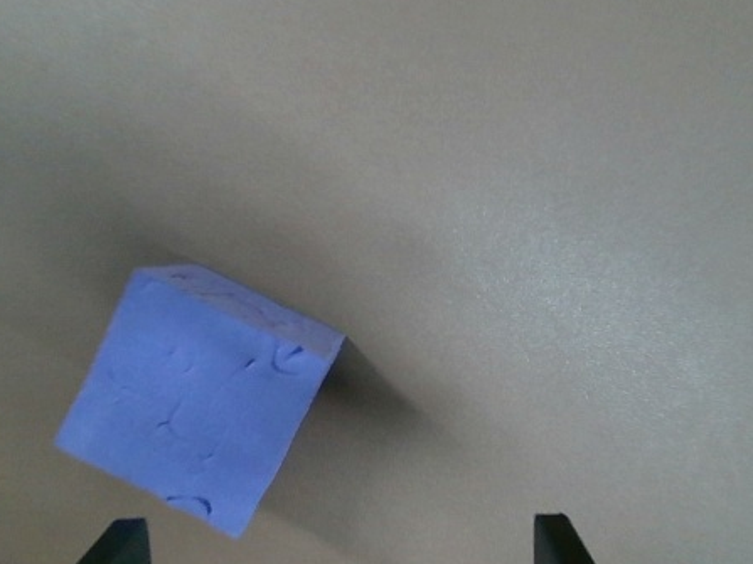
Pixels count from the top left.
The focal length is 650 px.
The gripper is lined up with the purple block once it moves 4.1cm to the left and 3.2cm up.
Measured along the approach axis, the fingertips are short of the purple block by 2.9cm.
